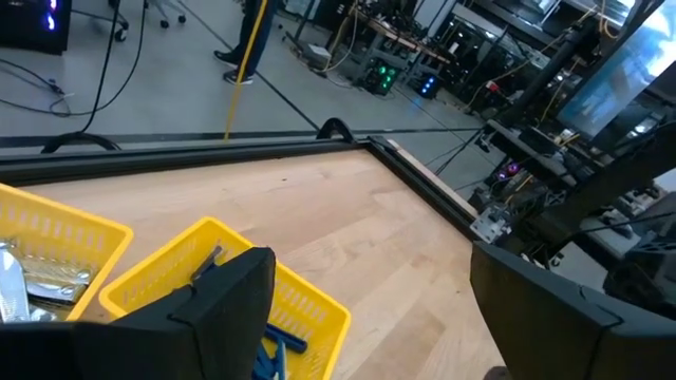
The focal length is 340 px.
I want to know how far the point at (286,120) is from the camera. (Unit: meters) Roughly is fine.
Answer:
about 2.78 meters
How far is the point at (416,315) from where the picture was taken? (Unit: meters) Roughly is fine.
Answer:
about 0.42 meters
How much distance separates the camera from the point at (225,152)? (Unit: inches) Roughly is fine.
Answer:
about 18 inches
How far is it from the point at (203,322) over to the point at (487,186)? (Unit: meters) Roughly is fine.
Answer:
about 3.97 meters
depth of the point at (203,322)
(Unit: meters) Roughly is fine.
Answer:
about 0.06 meters
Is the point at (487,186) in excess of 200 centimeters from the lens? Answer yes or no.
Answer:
yes
